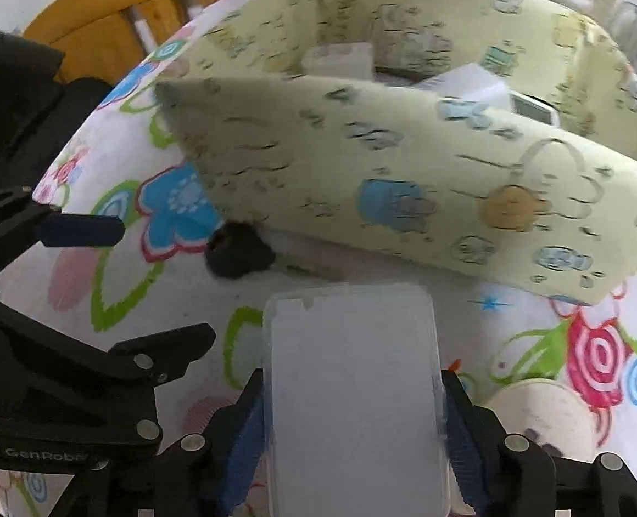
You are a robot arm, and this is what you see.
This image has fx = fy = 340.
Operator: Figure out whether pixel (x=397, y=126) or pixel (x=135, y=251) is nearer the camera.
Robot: Pixel (x=397, y=126), I think.
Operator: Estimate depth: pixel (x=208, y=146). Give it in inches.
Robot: The depth is 4.9in.
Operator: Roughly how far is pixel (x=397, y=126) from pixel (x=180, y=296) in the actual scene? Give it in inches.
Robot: They're about 5.5in apart.
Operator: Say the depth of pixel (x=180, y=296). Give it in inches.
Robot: 6.8in from the camera.
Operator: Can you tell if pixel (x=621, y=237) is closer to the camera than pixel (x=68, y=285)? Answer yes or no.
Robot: Yes
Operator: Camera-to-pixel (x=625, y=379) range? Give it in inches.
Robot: It's about 4.6in away.
